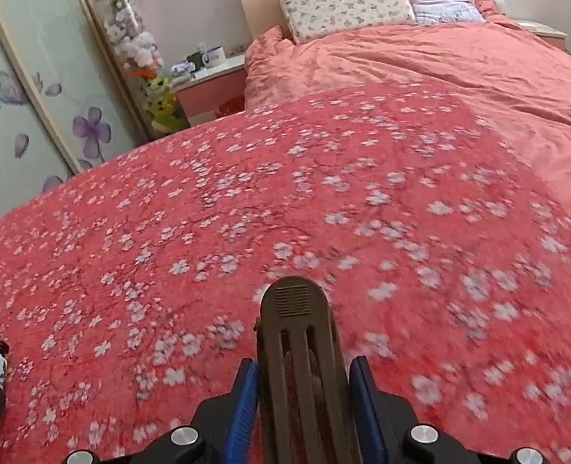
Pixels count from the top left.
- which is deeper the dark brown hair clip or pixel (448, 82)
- My answer is pixel (448, 82).
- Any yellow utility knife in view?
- nope
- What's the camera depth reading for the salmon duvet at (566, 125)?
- Close to 63.0 cm.
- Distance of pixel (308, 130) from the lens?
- Depth: 26.8 cm.
